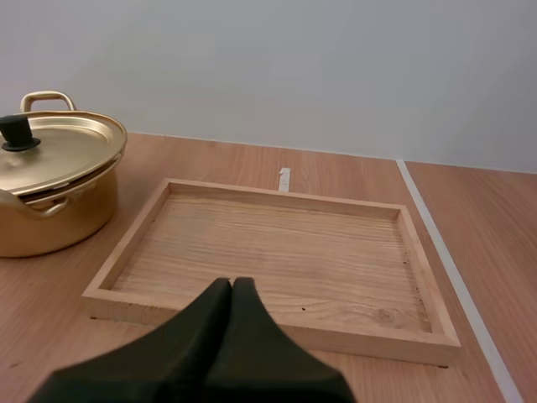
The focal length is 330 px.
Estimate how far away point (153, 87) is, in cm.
44.8
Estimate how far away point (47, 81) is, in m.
0.46
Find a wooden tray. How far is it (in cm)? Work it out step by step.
Position in the image: (338, 266)
Edge pixels: (115, 248), (437, 287)
Apparent size = sqrt((437 - 115)^2 + (287 - 248)^2) = 324 px
Real size: about 26.0 cm
Distance = focal length * real size / apparent size = 330 * 26.0 / 324 = 26.5 cm
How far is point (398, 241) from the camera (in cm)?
31.8
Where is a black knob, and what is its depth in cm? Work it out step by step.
Position in the image: (15, 130)
Edge pixels: (18, 115), (21, 150)
Apparent size = sqrt((21 - 18)^2 + (150 - 115)^2) = 35 px
Real size: about 2.9 cm
Distance = focal length * real size / apparent size = 330 * 2.9 / 35 = 27.3 cm
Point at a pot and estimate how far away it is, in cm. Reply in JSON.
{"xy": [60, 155], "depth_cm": 27.9}
